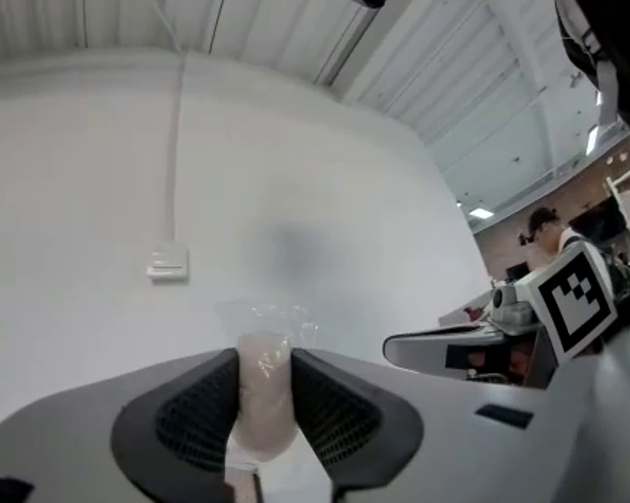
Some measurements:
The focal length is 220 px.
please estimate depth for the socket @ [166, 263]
~39.5 cm
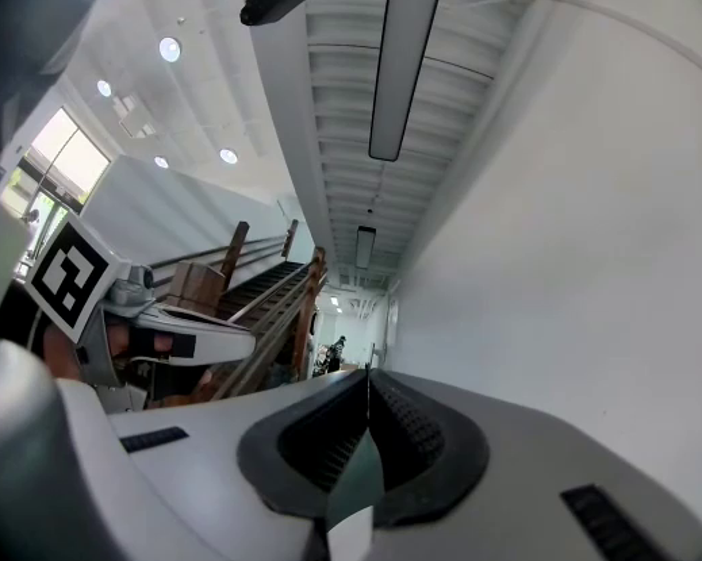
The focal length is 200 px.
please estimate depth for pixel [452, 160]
~135.7 cm
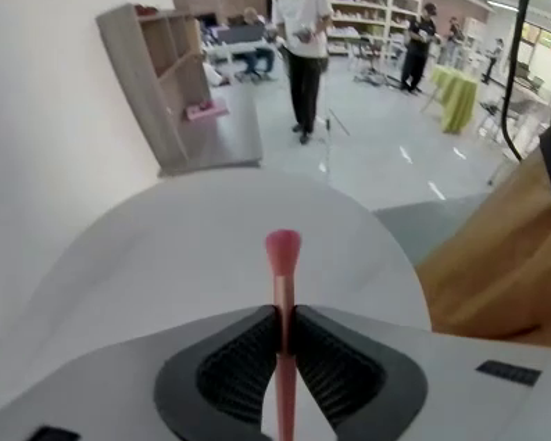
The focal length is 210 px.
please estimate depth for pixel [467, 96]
~157.3 cm
